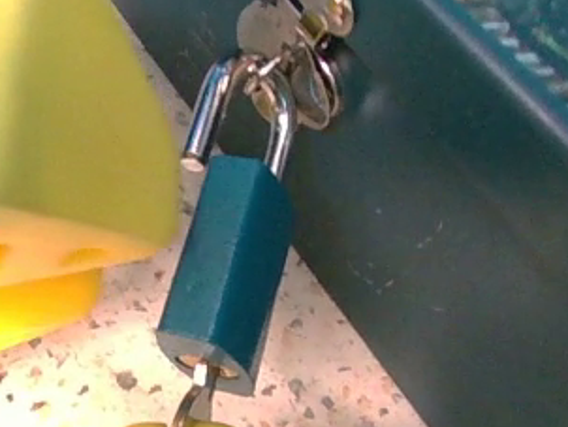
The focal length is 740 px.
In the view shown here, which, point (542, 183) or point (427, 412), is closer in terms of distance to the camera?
point (542, 183)

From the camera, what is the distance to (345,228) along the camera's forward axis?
12.4 centimetres

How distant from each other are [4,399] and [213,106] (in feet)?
0.214

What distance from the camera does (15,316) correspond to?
9.7cm

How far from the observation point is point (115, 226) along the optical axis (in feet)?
0.212

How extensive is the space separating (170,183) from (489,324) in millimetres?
49

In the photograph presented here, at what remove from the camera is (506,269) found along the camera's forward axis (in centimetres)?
9.4

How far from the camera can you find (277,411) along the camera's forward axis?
0.433 ft

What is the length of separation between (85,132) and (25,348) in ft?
0.264

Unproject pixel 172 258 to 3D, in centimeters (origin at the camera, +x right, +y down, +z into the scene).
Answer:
(-2.2, 0.9, 14.3)

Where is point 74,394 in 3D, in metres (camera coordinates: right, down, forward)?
(-0.037, 0.032, 0.127)

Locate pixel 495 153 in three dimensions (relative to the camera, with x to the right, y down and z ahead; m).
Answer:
(0.023, -0.007, 0.085)

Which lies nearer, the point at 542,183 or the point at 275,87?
the point at 542,183

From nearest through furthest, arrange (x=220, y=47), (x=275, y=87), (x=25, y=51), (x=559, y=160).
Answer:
(x=25, y=51), (x=559, y=160), (x=275, y=87), (x=220, y=47)

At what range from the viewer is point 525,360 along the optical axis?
0.100 meters

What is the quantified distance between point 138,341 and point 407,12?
7.8 centimetres

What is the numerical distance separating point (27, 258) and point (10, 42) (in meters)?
0.019

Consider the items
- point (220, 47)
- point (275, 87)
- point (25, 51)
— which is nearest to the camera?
point (25, 51)

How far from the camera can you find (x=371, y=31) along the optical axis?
9.2cm

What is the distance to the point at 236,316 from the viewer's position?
0.295 feet

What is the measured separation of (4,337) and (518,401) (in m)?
0.071

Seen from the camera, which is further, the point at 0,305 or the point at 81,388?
the point at 81,388

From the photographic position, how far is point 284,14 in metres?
0.104
